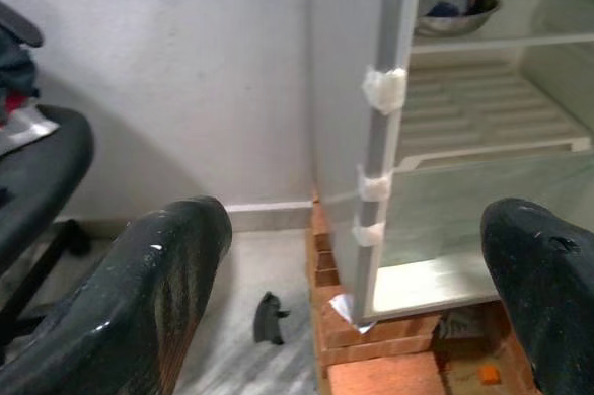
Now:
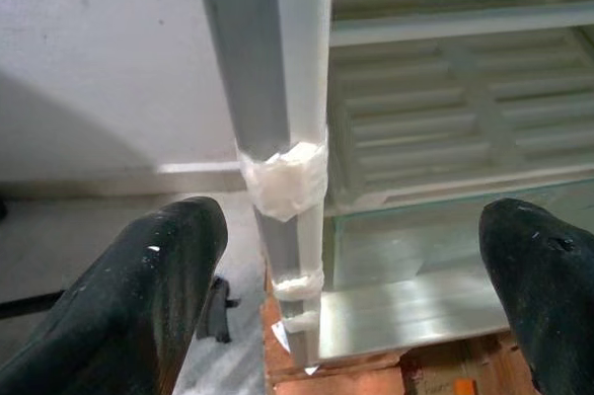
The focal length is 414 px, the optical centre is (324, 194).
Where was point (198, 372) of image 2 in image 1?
[257, 369]
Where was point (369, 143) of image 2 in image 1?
[406, 134]
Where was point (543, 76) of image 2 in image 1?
[510, 101]
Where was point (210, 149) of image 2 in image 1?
[265, 191]
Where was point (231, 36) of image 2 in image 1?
[388, 15]
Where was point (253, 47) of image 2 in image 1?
[394, 19]
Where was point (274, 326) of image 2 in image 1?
[331, 300]
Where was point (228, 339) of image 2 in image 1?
[281, 342]
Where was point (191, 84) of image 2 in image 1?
[260, 135]
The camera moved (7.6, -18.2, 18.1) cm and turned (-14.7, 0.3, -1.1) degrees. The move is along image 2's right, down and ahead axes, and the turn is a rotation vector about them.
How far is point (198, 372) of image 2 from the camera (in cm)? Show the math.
Match in image 1: (257, 369)
Lens distortion: small
Corrected for the turn = (257, 369) rotated by (14.7, -0.3, 1.1) degrees = (257, 253)
Shift in y = 253 - 372 = -119 px
Pixels from centre = 253 - 194 = 59 px
Depth = (focal length * move down - pixels from centre * move ahead) / shift = (414 * (-18.2) - 59 * 18.1) / (-119) = (-7534.8 - 1067.9) / (-119) = -8602.7 / (-119) = 72.3 cm
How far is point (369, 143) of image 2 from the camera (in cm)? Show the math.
Match in image 1: (406, 134)
Lens distortion: small
Corrected for the turn = (406, 134) rotated by (14.7, -0.3, 1.1) degrees = (412, 21)
Shift in y = 21 - 143 = -122 px
Pixels from centre = 21 - 194 = -173 px
Depth = (focal length * move down - pixels from centre * move ahead) / shift = (414 * (-18.2) - (-173) * 18.1) / (-122) = (-7534.8 - (-3131.3)) / (-122) = -4403.5 / (-122) = 36.1 cm
